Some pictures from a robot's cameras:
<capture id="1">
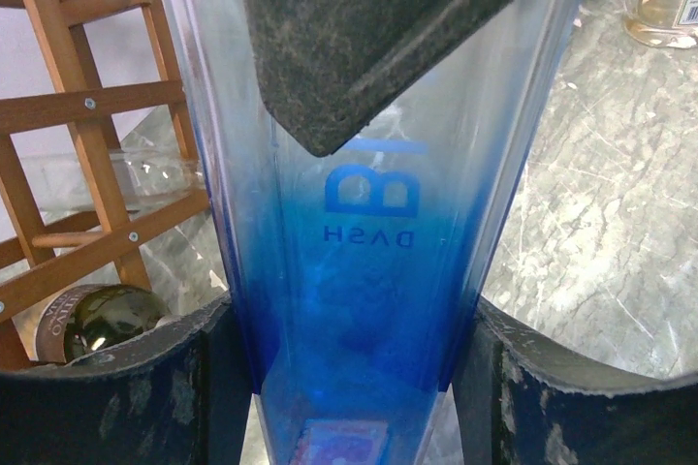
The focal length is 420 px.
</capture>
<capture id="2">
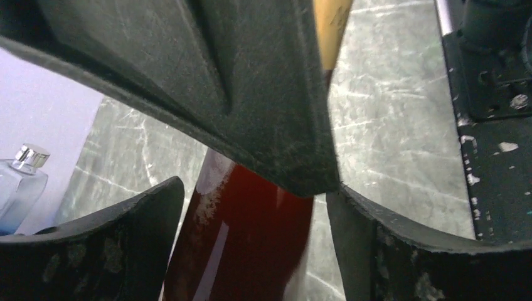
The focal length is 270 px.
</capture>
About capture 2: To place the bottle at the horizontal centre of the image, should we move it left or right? right
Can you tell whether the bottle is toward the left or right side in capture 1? right
